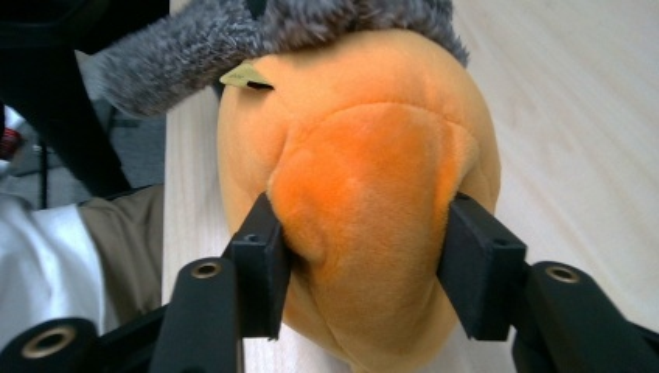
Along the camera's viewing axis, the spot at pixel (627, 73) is 9.7in out.
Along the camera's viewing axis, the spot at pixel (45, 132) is 14.9in out.
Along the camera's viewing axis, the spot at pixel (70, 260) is 10.5in out.
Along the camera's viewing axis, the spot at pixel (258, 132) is 3.9in out.
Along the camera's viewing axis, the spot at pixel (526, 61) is 10.3in out.
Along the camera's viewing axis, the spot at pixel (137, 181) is 42.4in out.
